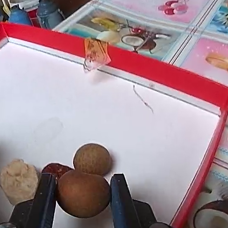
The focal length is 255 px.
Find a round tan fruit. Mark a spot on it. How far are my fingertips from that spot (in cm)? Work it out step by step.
Where the fingertips would meet: at (84, 185), depth ~ 12.9 cm
Round tan fruit: at (91, 159), depth ~ 15.3 cm
Forward = object depth - fingertip depth = 15.3 - 12.9 = 2.4 cm
Right of the fingertips ~ 0.5 cm
Down from the fingertips ~ -1.0 cm
Total distance = sqrt(forward**2 + right**2 + down**2) = sqrt(2.4**2 + 0.5**2 + (-1.0)**2) = 2.6 cm
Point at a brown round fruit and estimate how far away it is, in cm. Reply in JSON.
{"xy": [83, 193], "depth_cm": 11.1}
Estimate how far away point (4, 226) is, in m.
0.079
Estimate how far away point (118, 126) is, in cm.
18.7
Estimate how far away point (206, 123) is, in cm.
17.3
